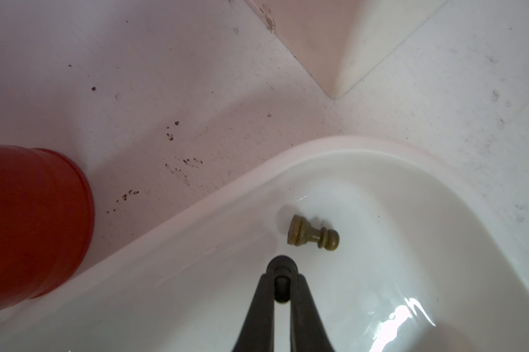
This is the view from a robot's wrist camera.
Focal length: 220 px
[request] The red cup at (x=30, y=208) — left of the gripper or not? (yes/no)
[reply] yes
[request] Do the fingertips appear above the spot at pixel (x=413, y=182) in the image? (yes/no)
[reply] no
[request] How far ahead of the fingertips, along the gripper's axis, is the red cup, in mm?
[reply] 24
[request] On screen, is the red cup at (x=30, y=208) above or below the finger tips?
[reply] above
